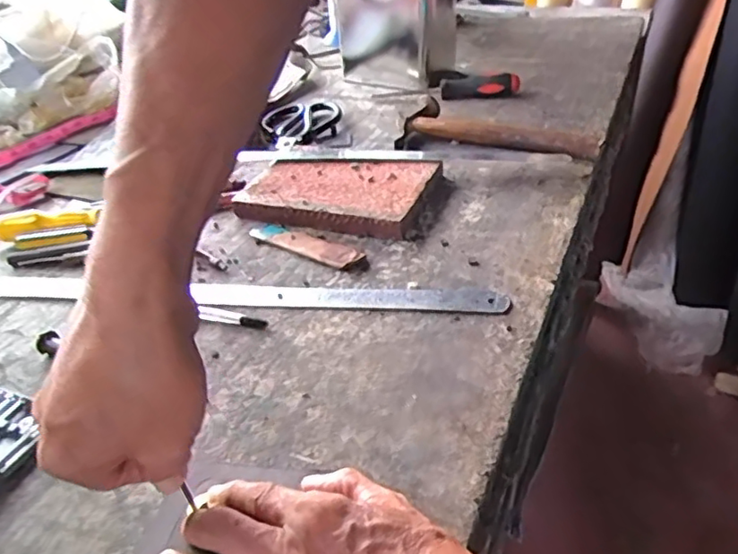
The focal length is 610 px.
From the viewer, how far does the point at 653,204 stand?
1728 mm

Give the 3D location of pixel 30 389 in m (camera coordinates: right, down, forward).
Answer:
(-0.247, 0.082, 0.447)

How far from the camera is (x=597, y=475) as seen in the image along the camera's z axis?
1.313 metres

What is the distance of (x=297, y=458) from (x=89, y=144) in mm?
628

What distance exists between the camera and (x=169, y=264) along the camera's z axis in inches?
9.46

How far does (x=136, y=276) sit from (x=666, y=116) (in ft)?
5.733

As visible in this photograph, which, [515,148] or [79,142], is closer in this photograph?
[515,148]

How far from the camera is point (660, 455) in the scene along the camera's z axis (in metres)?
1.311

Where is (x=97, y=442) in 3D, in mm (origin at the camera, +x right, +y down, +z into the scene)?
(-111, 68, 250)

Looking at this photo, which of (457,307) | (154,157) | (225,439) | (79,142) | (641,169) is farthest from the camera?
(641,169)

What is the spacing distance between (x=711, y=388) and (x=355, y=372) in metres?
1.404

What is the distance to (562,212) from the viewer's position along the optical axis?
58.4cm

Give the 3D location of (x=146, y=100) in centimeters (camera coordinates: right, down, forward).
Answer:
(-8.3, -6.6, 22.9)

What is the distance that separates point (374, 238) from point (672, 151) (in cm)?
142.4

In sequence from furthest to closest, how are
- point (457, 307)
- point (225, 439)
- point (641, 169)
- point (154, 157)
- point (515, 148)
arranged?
point (641, 169) > point (515, 148) > point (457, 307) > point (225, 439) > point (154, 157)

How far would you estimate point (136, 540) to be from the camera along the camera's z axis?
334mm

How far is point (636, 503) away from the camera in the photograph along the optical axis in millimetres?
1251

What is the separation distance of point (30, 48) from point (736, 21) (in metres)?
1.618

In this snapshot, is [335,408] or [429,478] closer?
[429,478]

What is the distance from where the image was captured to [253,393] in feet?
1.385

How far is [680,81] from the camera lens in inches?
64.32

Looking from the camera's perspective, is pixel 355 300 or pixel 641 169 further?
pixel 641 169

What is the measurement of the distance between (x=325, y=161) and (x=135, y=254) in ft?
1.514
